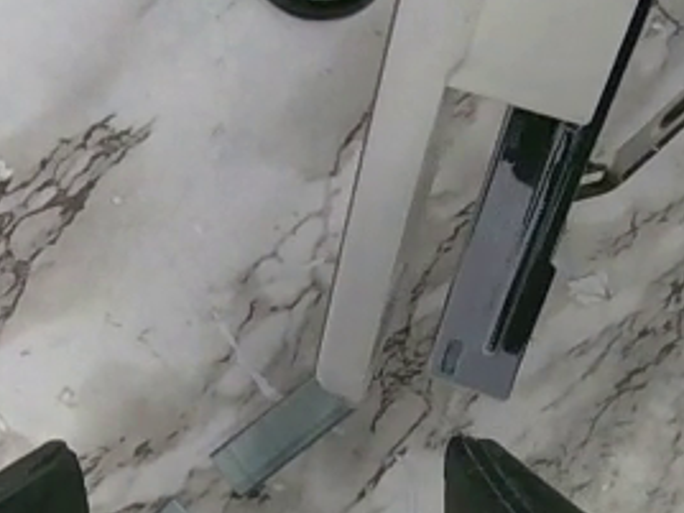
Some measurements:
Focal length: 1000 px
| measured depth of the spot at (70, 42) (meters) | 0.248 |
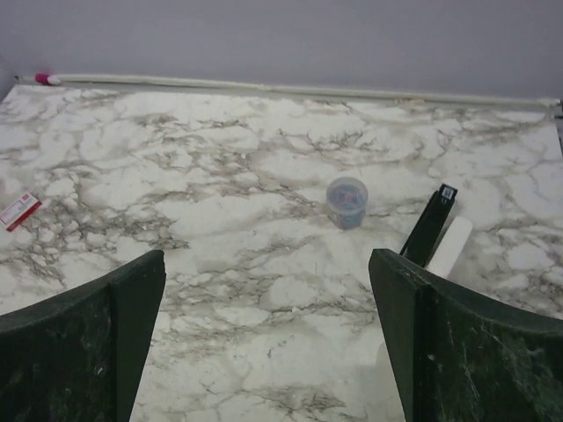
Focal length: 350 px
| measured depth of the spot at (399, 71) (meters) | 0.615 |
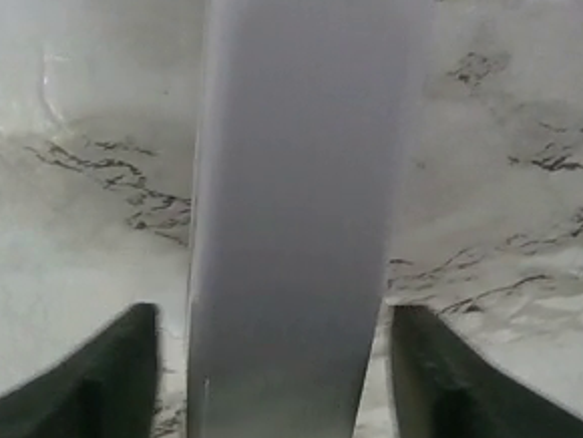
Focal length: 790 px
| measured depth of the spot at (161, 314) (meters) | 0.172 |
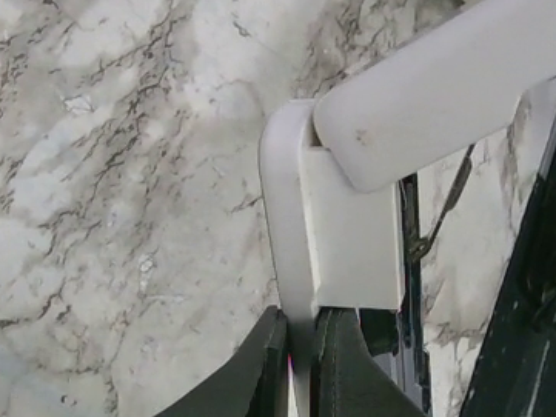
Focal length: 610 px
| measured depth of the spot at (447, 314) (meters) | 0.372 |
